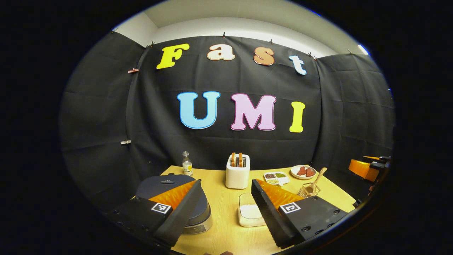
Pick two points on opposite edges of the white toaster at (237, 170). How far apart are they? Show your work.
True size ≈ 11.9 cm
Endpoints: (225, 169), (249, 172)
Apparent size = √((249 - 225)² + (172 - 169)²) = 24 px
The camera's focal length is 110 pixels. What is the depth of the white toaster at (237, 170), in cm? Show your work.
Distance from the camera = focal length × true size / apparent size = 110 × 11.9 / 24 = 54.5 cm
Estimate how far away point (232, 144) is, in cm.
85.7
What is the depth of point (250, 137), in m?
0.860
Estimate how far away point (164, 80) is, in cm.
77.0
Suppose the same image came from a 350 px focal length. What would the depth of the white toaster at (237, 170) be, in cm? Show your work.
Distance from the camera = focal length × true size / apparent size = 350 × 11.9 / 24 = 173.5 cm
